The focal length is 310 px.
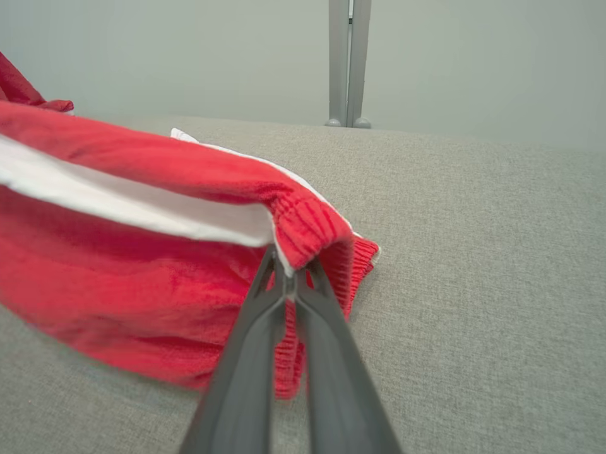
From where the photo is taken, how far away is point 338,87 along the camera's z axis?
0.60 metres

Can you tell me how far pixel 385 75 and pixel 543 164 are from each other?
0.35m

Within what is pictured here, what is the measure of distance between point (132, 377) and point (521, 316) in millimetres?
226

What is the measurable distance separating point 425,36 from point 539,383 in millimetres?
531

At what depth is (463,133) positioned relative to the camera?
60.9 cm

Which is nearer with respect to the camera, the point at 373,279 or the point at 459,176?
the point at 373,279

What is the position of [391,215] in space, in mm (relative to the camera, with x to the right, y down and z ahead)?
(69, -9, 249)

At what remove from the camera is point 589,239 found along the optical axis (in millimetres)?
231

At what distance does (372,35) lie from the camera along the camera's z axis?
0.53 metres

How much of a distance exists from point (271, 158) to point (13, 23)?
809 mm

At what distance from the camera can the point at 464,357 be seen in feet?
0.56

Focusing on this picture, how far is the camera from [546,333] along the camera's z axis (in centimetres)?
18.1

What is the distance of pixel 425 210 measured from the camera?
0.25 meters

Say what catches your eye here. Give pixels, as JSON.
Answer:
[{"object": "garment", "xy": [128, 302]}]

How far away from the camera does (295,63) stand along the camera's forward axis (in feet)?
1.91

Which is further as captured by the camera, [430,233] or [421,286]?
[430,233]

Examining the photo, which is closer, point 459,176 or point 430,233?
point 430,233

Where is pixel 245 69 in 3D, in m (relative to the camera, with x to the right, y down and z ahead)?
(-0.114, -0.314, 0.607)
